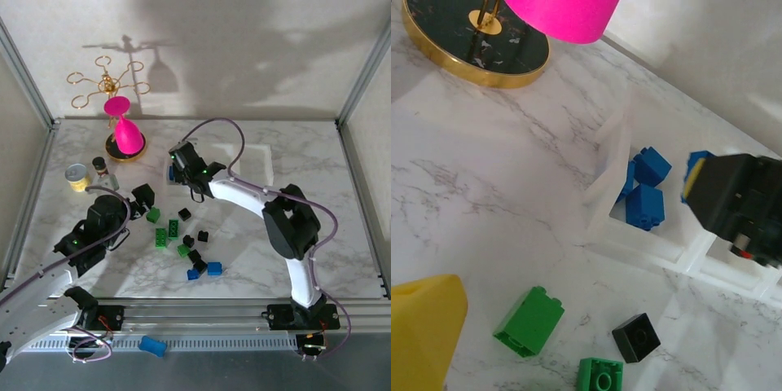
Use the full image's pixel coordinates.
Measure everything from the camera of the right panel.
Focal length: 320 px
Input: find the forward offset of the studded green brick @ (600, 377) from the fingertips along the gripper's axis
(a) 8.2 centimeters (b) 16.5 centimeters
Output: a
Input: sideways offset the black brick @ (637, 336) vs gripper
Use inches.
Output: right: 0.4 inches
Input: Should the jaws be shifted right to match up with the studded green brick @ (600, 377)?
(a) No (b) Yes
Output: a
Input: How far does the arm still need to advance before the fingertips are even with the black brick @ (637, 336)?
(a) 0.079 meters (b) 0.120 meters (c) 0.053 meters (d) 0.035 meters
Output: b
